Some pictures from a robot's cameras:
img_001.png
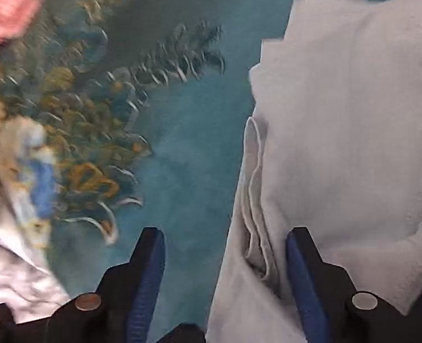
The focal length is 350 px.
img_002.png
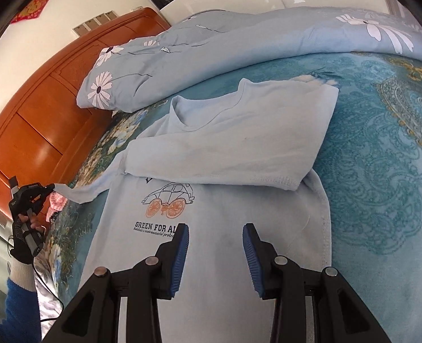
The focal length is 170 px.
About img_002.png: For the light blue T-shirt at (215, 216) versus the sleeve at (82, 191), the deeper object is the sleeve.
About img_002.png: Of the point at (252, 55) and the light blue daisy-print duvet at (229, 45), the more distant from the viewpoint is the light blue daisy-print duvet at (229, 45).
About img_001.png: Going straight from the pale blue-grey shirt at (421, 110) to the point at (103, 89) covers 0.292 metres.
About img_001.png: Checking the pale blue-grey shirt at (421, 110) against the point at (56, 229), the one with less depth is the pale blue-grey shirt at (421, 110).
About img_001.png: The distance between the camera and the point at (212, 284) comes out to 0.228 metres.
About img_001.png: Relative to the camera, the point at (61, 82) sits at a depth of 0.385 metres.
